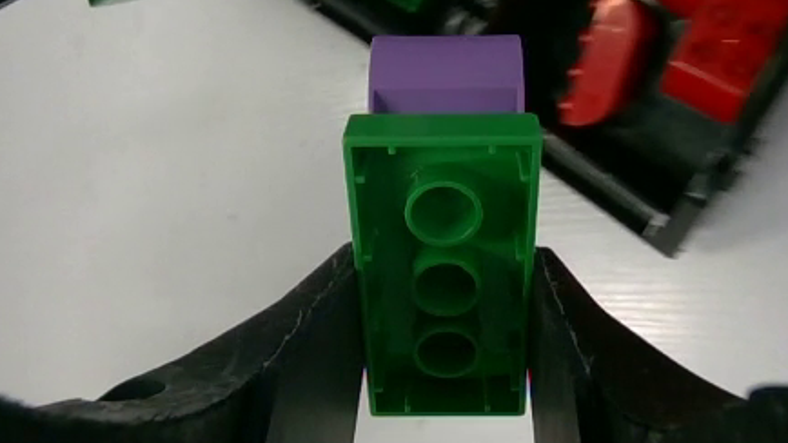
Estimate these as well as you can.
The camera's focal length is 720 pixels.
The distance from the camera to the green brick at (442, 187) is 13cm.
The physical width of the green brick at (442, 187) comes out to 3cm.
